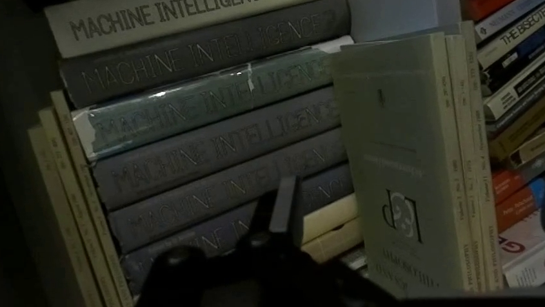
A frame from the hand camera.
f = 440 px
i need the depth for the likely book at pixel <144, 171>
About 14.7 in.
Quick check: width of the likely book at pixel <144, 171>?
About 1.6 in.
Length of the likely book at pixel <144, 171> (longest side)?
About 8.6 in.
